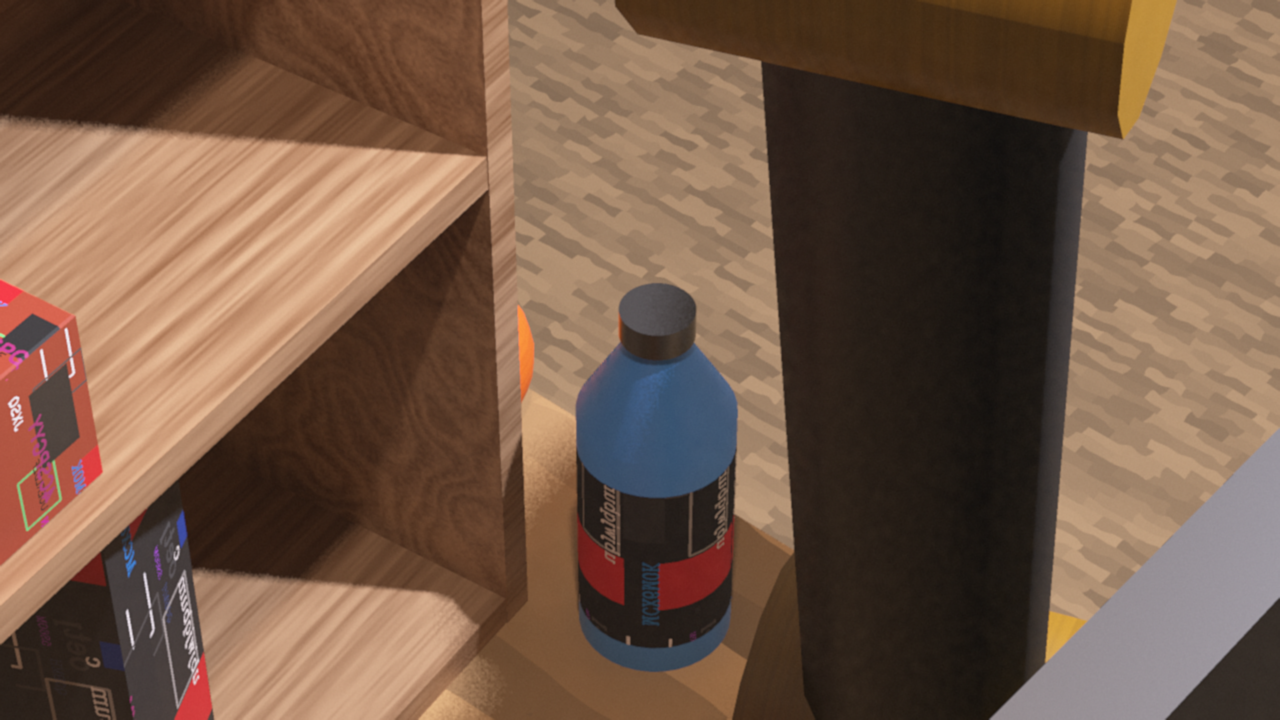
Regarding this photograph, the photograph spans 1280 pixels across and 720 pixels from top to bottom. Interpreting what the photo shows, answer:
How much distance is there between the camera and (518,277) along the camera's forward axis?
7.753ft

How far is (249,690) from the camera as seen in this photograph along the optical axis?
1.200 metres

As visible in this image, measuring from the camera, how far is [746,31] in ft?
1.962

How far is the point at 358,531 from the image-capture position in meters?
1.264

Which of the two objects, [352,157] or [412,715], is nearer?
[352,157]

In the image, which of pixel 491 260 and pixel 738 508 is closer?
pixel 491 260

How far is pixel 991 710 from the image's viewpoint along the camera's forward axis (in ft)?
2.835

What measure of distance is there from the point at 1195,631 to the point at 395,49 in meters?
0.651

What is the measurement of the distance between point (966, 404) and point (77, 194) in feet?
1.460

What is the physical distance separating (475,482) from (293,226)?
0.191 metres

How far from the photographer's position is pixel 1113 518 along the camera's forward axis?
85.50 inches

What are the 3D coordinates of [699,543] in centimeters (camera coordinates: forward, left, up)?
(118.1, -2.4, -7.4)

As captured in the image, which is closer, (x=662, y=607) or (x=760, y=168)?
(x=662, y=607)

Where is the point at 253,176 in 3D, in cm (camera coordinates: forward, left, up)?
(106.4, 13.9, 6.6)

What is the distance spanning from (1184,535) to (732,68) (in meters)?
2.109

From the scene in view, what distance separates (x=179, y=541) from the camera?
106.2 cm

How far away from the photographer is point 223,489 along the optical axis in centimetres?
128.2
